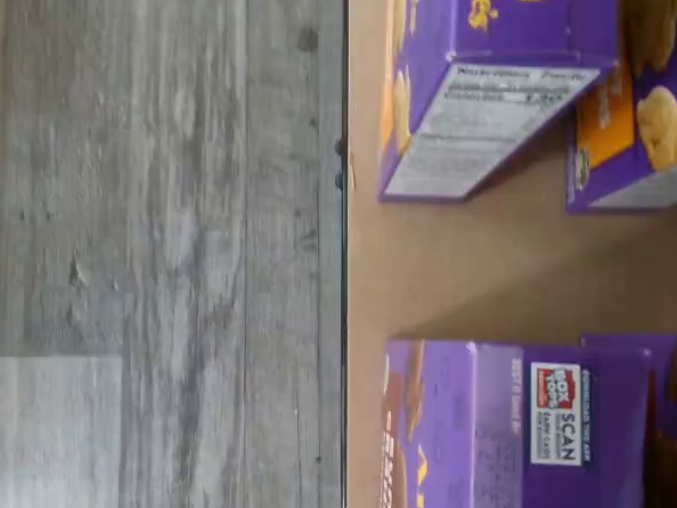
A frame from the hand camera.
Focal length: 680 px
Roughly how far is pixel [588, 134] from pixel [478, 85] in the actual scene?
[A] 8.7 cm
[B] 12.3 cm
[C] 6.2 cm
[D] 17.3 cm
D
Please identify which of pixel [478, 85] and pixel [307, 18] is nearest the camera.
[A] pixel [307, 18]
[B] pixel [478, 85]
B
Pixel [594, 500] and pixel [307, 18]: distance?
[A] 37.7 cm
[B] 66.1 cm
A
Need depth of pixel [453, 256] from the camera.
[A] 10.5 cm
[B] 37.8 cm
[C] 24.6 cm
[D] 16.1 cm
B
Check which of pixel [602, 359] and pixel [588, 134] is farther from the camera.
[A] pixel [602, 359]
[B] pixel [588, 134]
B
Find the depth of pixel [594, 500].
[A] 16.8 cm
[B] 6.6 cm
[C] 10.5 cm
A
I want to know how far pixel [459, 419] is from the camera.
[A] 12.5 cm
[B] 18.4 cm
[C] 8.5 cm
B
